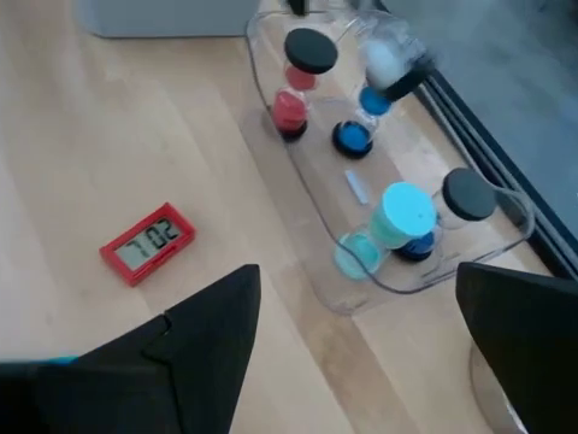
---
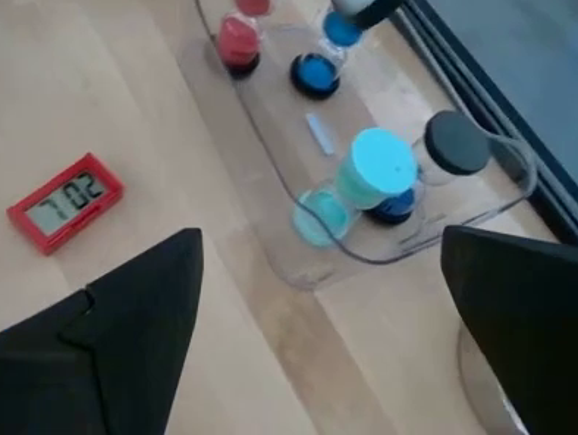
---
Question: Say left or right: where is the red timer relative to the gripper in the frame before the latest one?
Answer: left

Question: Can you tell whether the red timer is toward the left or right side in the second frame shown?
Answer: left

